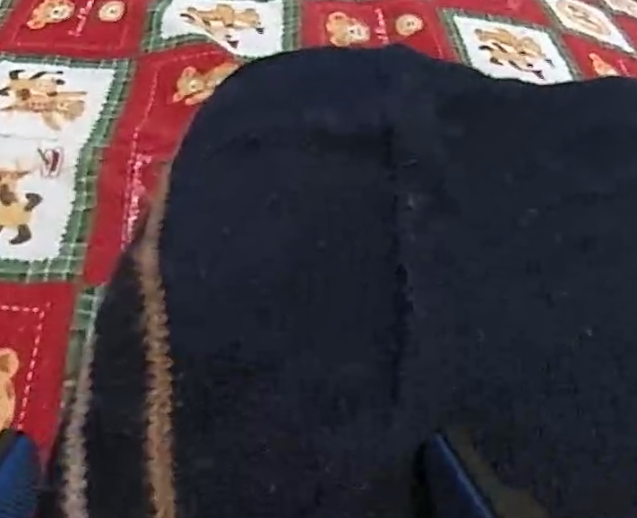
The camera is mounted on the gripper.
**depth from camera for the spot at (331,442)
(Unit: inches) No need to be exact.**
It's roughly 4 inches from the lens.

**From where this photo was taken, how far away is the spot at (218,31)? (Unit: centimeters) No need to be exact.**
It's about 31 centimeters away.

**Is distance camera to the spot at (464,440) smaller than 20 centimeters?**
Yes

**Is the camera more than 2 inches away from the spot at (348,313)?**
Yes

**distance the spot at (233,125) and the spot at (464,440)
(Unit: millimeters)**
Approximately 112 millimeters.

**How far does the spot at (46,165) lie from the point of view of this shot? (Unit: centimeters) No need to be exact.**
Roughly 22 centimeters.

